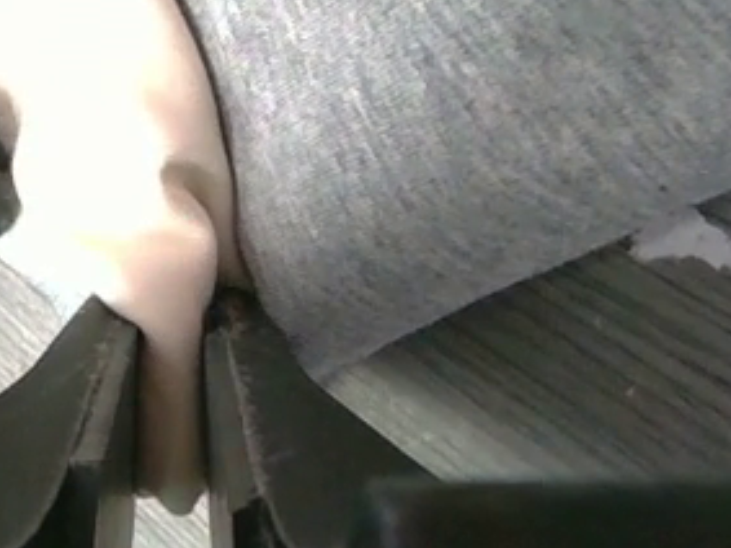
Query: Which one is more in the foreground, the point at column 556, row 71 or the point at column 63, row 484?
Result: The point at column 63, row 484
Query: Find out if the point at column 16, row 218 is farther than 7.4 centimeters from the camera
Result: Yes
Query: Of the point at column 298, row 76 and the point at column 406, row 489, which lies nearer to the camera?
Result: The point at column 406, row 489
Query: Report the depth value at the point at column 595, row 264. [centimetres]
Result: 11.9 centimeters
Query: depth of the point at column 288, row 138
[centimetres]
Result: 12.8 centimeters
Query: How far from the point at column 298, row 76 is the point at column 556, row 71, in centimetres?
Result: 3.1 centimeters
